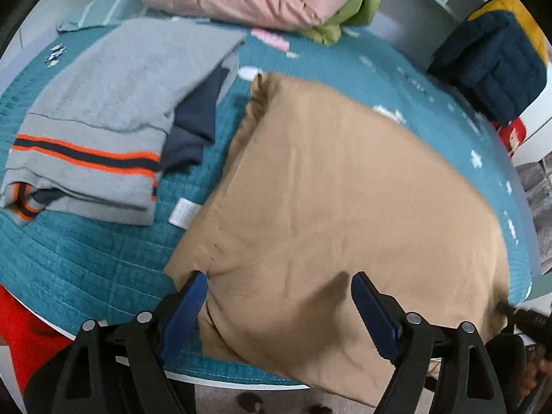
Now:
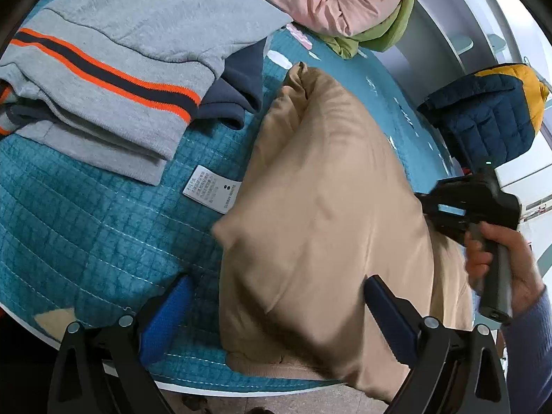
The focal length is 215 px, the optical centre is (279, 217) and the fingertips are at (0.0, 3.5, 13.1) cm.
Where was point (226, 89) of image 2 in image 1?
[178, 137]
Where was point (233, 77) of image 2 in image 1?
[186, 123]
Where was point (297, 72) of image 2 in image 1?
[258, 85]
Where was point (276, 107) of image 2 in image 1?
[240, 127]
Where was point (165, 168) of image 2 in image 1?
[156, 210]
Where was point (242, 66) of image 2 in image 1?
[195, 106]
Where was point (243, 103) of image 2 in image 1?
[200, 142]
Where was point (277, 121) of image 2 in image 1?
[239, 142]
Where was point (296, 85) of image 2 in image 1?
[258, 99]
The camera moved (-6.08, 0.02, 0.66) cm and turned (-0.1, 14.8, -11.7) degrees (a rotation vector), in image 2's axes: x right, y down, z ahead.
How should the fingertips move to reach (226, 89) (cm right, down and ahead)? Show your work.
In image 1: (178, 137)
Lens distortion: significant, but it mostly cancels in the depth
Corrected for the turn = (178, 137) rotated by (0.1, -14.8, 11.7) degrees = (123, 95)
Disparity in x = 123 - 226 = -103 px
Pixels from centre = 123 - 279 = -156 px
Depth = (focal length * move right - pixels from centre * move ahead) / disparity = (215 * (-6.08) - (-156) * 0.66) / (-103) = (-1307.2 - (-102.96)) / (-103) = -1204.24 / (-103) = 11.7 cm
Right of the camera ~ -3.4 cm
Down from the camera ~ -8.2 cm
Offset = (right, down, depth) - fingertips = (-3.4, -8.2, 11.7) - (0.0, 3.5, 13.1) = (-3.4, -11.7, -1.4) cm
Between the fingers? no
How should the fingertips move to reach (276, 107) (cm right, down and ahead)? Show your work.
In image 1: (240, 127)
Lens distortion: small
Corrected for the turn = (240, 127) rotated by (0.1, -14.8, 11.7) degrees = (200, 108)
Disparity in x = 200 - 276 = -76 px
Pixels from centre = 200 - 279 = -79 px
Depth = (focal length * move right - pixels from centre * move ahead) / disparity = (215 * (-6.08) - (-79) * 0.66) / (-76) = (-1307.2 - (-52.14)) / (-76) = -1255.06 / (-76) = 16.5 cm
Right of the camera ~ -0.2 cm
Down from the camera ~ -9.2 cm
Offset = (right, down, depth) - fingertips = (-0.2, -9.2, 16.5) - (0.0, 3.5, 13.1) = (-0.2, -12.7, 3.4) cm
Between the fingers? no
